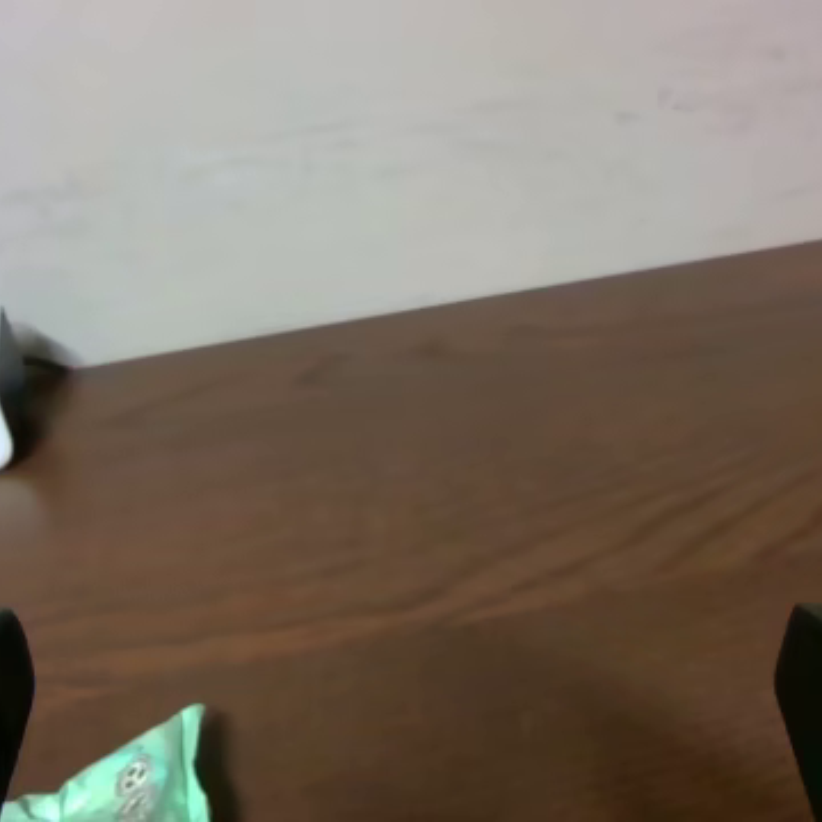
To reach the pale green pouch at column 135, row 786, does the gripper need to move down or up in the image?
down

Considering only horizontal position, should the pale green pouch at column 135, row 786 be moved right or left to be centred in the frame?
right

